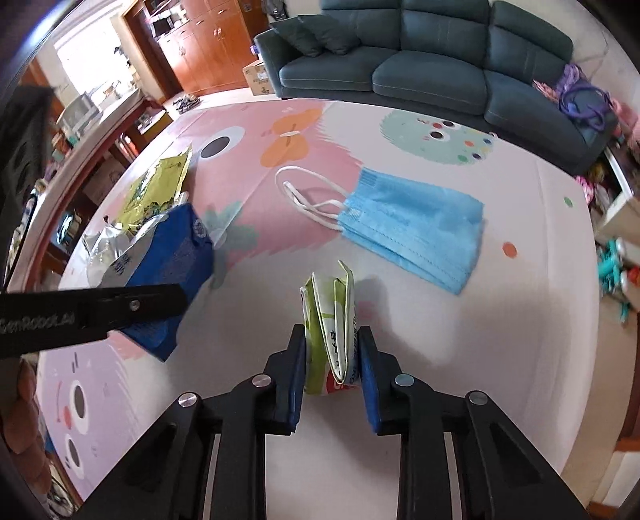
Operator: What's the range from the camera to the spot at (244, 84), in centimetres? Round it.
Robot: 182 cm
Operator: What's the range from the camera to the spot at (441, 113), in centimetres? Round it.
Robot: 94 cm
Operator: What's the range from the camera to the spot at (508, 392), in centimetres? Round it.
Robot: 10 cm
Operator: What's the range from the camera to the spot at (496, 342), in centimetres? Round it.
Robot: 11 cm
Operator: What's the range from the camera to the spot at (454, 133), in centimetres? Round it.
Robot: 18 cm
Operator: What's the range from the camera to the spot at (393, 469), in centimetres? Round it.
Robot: 9 cm
